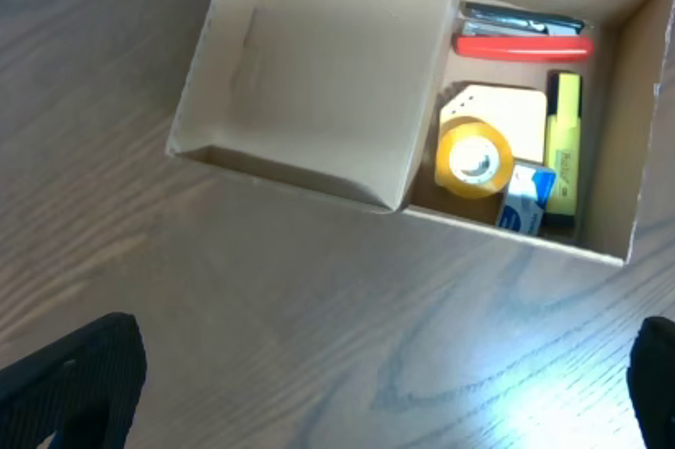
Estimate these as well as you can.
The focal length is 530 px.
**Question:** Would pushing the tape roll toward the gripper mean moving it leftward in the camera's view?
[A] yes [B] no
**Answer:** A

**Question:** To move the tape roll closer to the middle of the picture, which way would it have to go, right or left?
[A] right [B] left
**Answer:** B

